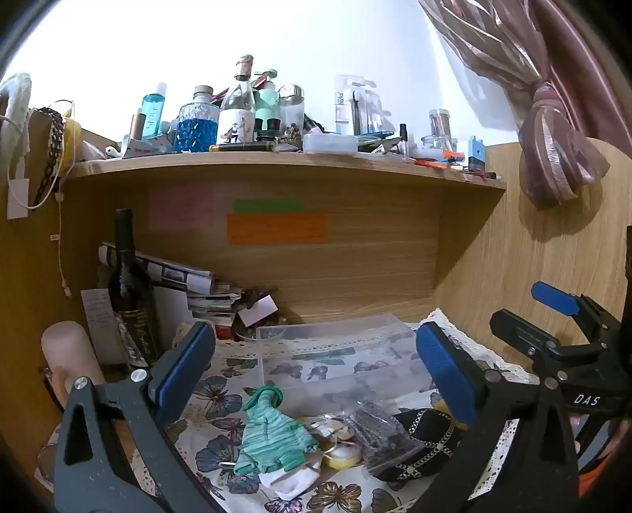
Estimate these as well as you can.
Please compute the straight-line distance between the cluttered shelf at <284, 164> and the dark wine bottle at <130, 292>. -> 25.9 centimetres.
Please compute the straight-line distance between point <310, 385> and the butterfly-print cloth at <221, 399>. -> 15.3 centimetres.
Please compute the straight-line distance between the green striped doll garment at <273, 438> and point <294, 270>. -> 37.8 centimetres.
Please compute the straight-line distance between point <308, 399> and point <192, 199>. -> 42.1 centimetres.
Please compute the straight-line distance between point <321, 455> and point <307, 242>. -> 41.2 centimetres.
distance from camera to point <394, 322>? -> 44.2 centimetres.
